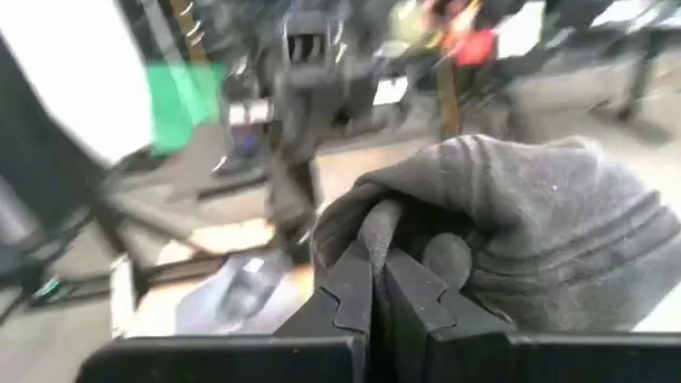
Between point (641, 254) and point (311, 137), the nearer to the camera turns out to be point (641, 254).
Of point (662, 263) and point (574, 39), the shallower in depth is point (662, 263).
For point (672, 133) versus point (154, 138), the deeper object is point (154, 138).
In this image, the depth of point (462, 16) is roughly 231 centimetres.
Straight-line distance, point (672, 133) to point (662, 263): 341 centimetres.
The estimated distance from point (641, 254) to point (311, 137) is 25 centimetres.
